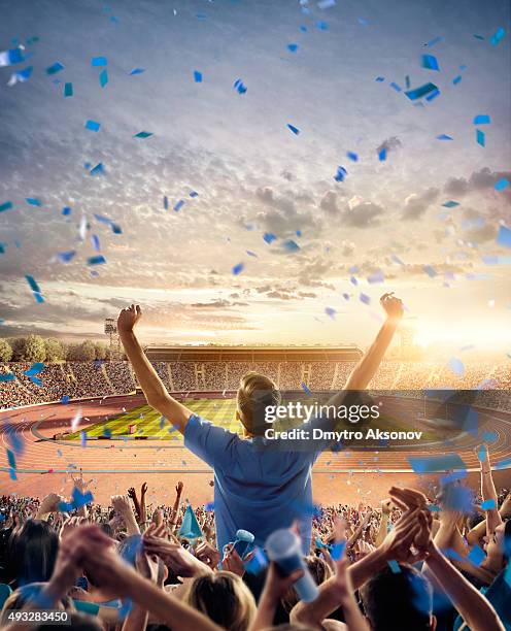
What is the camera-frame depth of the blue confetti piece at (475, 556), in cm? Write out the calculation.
Opposite edges: (482, 548), (471, 563)
Physical size across the line of sight ≈ 13.1 cm
Size in the image = √((482 - 471)² + (563 - 548)²) = 19 px
Focal length ≈ 430 px
Distance from the camera = focal length · physical size / size in the image = 430 · 13.1 / 19 = 296.5 cm
